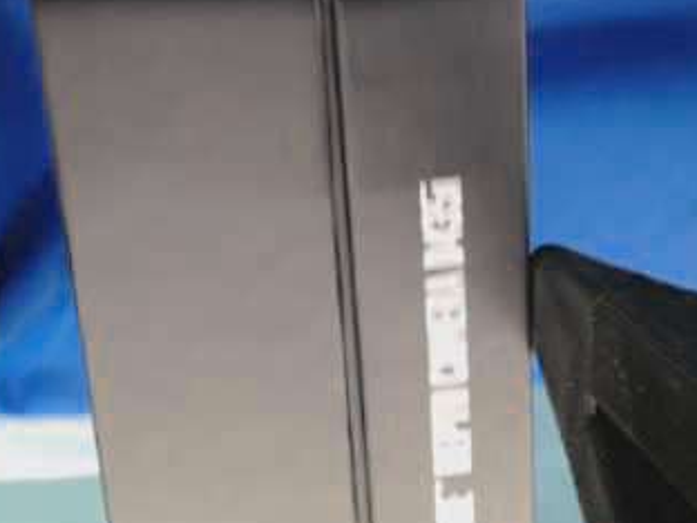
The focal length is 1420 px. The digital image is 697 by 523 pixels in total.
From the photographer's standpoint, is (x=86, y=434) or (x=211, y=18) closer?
(x=211, y=18)

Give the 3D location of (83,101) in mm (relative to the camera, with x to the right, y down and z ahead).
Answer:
(-29, -17, 153)

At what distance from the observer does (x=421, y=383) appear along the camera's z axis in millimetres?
173

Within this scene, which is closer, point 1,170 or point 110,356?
point 110,356

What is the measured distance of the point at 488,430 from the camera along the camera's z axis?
17.6 cm

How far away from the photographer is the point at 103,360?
0.168 meters

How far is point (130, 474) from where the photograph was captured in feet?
0.575

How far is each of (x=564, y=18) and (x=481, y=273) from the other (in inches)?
3.99

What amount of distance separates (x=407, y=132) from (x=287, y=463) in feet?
0.149

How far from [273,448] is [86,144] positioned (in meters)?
0.045

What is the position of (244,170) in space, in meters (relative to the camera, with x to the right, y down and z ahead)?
(-0.012, -0.010, 0.159)

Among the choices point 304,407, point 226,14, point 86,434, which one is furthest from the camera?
point 86,434

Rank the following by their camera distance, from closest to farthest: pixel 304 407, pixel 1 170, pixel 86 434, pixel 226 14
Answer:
pixel 226 14 → pixel 304 407 → pixel 1 170 → pixel 86 434

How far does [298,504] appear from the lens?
0.179 meters

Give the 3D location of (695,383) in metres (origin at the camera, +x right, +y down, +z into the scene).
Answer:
(0.027, 0.010, 0.115)

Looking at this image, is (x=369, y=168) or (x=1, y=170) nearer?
(x=369, y=168)

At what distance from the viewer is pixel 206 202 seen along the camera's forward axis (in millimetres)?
160

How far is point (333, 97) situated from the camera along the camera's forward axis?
0.511 ft

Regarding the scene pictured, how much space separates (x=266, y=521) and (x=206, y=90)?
58mm

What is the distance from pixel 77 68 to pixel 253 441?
0.052 meters

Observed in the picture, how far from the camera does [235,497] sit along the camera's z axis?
0.178 m

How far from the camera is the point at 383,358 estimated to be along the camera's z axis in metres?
0.171
